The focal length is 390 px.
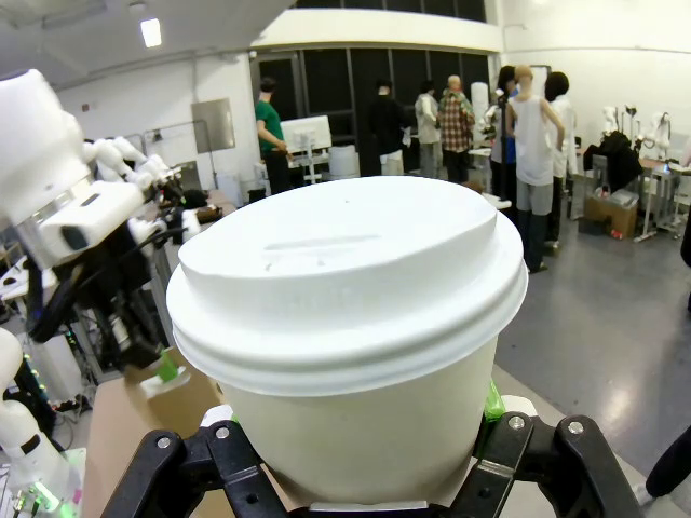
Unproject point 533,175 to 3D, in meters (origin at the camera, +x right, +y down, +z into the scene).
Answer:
(1.460, -0.709, 2.756)

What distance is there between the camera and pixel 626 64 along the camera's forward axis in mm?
4534

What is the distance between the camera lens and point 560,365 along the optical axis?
206.3 centimetres

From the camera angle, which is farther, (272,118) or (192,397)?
(272,118)

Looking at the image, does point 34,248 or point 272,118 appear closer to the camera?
point 34,248

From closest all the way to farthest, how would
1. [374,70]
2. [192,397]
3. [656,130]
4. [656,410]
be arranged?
[192,397]
[656,410]
[656,130]
[374,70]

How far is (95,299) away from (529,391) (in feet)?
6.48

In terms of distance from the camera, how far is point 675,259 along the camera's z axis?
303.6cm

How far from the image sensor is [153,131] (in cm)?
538.2

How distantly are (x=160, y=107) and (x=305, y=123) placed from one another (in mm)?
2504

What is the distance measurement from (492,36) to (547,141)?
608.7 cm

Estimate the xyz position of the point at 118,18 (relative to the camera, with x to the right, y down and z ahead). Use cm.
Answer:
(-204.6, -223.9, 261.6)

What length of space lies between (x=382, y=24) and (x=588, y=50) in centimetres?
368.1

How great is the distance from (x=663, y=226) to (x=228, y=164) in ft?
20.92

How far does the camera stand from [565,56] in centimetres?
557.2

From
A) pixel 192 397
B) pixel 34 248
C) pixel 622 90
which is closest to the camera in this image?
pixel 34 248

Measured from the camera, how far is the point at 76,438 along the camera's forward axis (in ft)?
5.69

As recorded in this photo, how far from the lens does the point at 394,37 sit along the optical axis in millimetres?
6189

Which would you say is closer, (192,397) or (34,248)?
(34,248)

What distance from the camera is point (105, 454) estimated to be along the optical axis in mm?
612

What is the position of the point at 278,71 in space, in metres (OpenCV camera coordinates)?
(-1.102, -3.210, 5.879)

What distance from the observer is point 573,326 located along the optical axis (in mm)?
2389

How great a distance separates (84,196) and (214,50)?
641.0cm
